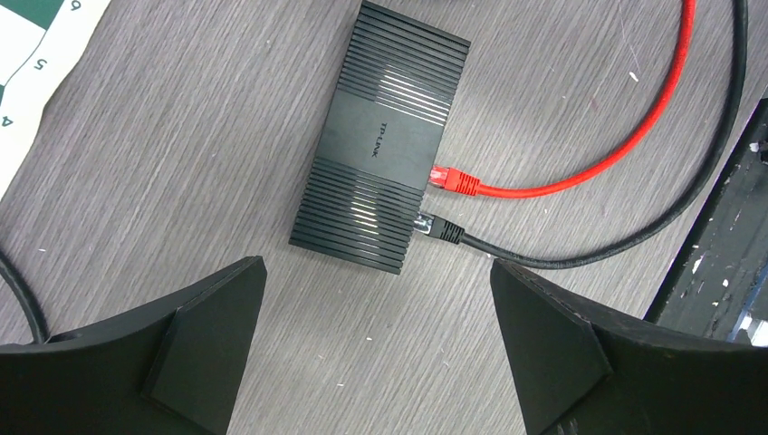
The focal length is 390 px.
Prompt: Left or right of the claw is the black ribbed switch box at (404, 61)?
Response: right

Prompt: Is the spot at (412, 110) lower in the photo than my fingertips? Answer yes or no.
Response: No.

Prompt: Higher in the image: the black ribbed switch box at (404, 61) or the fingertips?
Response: The black ribbed switch box at (404, 61).

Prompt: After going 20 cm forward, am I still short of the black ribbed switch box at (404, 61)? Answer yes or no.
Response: No.

